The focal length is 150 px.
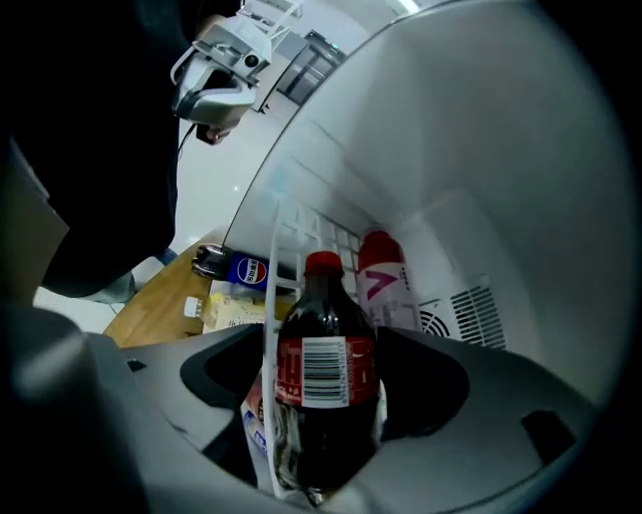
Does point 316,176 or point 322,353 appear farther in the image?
point 316,176

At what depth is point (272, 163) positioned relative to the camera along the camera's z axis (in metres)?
0.16

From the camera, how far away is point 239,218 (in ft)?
0.75

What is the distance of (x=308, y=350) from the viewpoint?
6.6cm

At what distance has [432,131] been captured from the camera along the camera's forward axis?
0.391 ft

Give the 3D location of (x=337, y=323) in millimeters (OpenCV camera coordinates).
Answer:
(9, 34, 70)

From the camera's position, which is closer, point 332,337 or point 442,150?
point 332,337

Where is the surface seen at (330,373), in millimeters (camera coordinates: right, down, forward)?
(5, 56, 60)

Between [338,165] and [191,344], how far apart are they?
0.655 feet

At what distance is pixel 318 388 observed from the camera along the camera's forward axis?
0.189 ft

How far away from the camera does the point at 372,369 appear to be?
0.215ft

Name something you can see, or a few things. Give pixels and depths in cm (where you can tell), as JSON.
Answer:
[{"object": "pink label", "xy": [386, 286]}, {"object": "dark cola bottle", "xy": [326, 366], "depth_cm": 6.2}, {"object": "blue cola can", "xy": [246, 271]}, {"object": "yellow pack", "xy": [236, 311]}]

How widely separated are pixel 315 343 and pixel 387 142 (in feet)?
0.65

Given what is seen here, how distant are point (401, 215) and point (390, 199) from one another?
0.04 meters

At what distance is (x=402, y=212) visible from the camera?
0.22 meters

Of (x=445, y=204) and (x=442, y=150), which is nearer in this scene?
(x=442, y=150)

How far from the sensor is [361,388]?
0.06 meters

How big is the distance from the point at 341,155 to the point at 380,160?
4.8 cm
